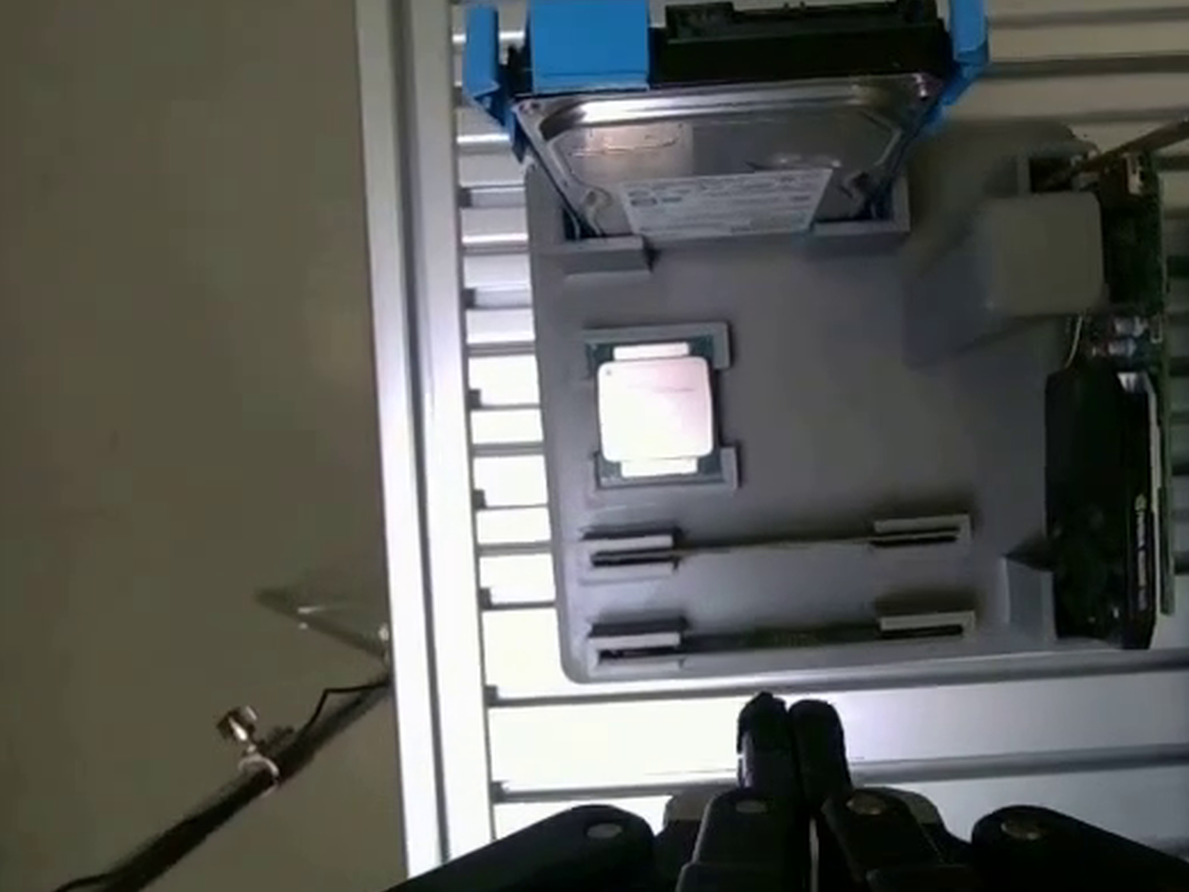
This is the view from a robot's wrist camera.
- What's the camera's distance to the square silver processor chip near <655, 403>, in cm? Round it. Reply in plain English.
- Along the camera's viewing axis, the square silver processor chip near <655, 403> is 34 centimeters out.
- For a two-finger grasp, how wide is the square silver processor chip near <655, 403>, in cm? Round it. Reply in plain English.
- To fit around the square silver processor chip near <655, 403>, the fingers should spread 4 centimeters.
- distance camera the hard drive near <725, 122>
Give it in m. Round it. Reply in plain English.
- Measured from the camera, the hard drive near <725, 122> is 0.21 meters away.
